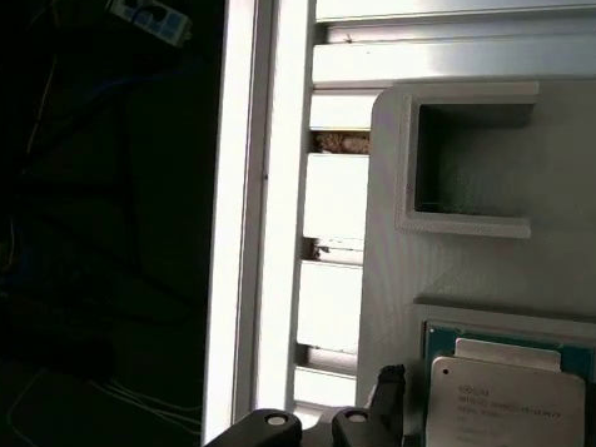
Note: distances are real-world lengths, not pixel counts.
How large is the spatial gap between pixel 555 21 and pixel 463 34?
0.03 m

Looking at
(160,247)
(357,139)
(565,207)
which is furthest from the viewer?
(160,247)

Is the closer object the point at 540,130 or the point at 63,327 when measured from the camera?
the point at 540,130

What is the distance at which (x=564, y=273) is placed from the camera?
0.14 metres

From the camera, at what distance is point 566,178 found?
14.2cm

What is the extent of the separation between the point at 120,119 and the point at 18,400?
71.9 cm

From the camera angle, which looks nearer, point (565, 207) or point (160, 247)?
point (565, 207)

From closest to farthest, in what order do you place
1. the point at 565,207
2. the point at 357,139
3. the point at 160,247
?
the point at 565,207, the point at 357,139, the point at 160,247

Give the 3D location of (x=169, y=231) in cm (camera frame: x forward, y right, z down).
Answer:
(103.5, -26.8, 1.5)

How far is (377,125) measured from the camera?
6.37 inches

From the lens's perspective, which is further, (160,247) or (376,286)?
(160,247)

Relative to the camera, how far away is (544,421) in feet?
0.46

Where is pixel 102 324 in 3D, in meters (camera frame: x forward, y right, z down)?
(1.097, -0.434, 0.224)

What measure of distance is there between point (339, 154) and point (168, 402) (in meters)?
1.00

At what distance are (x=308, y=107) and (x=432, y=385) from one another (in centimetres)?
10.0

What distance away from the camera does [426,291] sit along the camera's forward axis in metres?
0.15

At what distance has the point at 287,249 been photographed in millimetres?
177

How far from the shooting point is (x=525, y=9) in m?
0.15

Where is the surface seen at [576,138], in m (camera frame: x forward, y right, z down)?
(0.141, 0.080, -0.024)

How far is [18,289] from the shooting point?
46.57 inches

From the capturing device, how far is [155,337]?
1.05m

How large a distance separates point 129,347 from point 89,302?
0.14 meters

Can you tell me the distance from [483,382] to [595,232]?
0.05 meters
